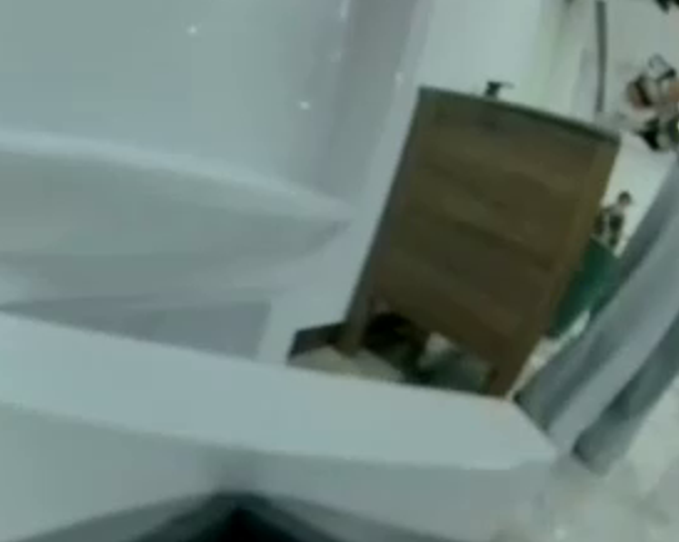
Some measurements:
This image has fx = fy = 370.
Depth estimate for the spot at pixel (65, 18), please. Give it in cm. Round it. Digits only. 10
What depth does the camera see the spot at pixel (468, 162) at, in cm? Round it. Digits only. 88
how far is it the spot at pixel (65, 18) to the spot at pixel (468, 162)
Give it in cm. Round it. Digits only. 88
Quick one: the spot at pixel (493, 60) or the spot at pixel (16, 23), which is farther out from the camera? spot at pixel (493, 60)
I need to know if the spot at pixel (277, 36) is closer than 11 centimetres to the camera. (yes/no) no
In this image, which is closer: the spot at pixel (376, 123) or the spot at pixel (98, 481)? spot at pixel (98, 481)
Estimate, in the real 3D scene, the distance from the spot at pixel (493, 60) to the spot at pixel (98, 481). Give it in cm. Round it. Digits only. 153
